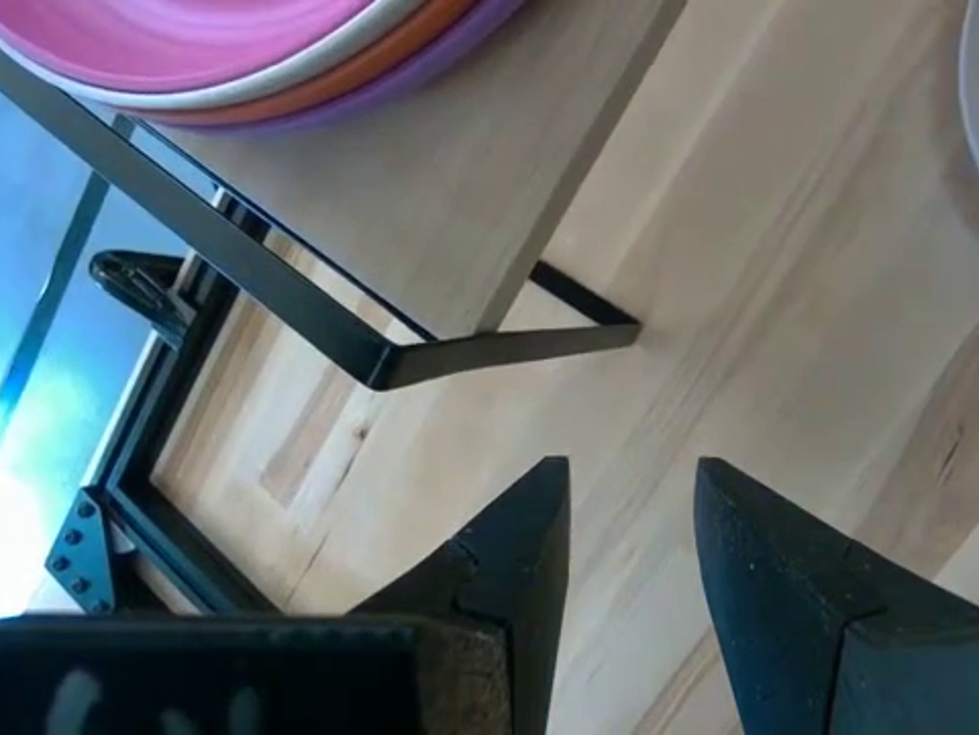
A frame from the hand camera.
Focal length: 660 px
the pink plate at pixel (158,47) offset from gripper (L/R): 0.105 metres left
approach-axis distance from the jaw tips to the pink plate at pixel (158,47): 0.064 metres
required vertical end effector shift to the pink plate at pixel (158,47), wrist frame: 0.074 metres up
